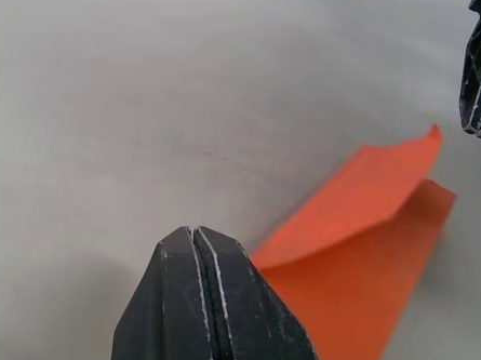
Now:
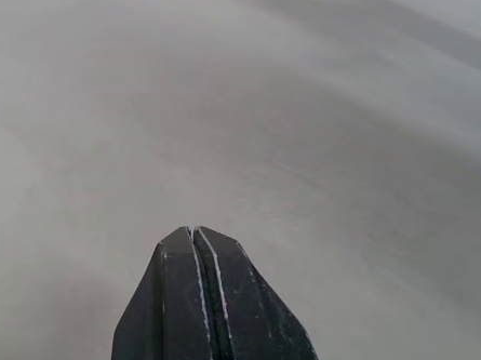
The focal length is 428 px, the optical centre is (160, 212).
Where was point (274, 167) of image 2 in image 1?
[209, 167]
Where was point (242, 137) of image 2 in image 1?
[166, 133]
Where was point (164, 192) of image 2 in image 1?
[69, 227]
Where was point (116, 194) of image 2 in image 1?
[0, 240]
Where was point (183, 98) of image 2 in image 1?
[85, 88]
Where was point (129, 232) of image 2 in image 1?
[22, 299]
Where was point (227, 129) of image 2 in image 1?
[146, 123]
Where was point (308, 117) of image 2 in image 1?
[242, 95]
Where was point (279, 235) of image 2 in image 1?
hidden
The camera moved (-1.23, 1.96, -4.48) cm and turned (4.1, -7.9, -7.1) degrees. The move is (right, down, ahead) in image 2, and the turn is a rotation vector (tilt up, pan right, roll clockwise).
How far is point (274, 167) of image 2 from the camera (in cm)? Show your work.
Match in image 1: (209, 167)
Lens distortion: small
Corrected for the turn = (209, 167) rotated by (-4.1, 7.9, 7.1) degrees = (273, 207)
Disparity in y = 207 - 167 = 40 px
Pixels from centre = 207 - 212 = -5 px
Depth = (focal length * move down - pixels from centre * move ahead) / disparity = (428 * 1.96 - (-5) * (-4.48)) / 40 = (838.88 - 22.4) / 40 = 816.48 / 40 = 20.4 cm
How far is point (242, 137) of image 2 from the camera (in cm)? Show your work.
Match in image 1: (166, 133)
Lens distortion: small
Corrected for the turn = (166, 133) rotated by (-4.1, 7.9, 7.1) degrees = (233, 168)
Disparity in y = 168 - 137 = 31 px
Pixels from centre = 168 - 212 = -44 px
Depth = (focal length * move down - pixels from centre * move ahead) / disparity = (428 * 1.96 - (-44) * (-4.48)) / 31 = (838.88 - 197.12) / 31 = 641.76 / 31 = 20.7 cm
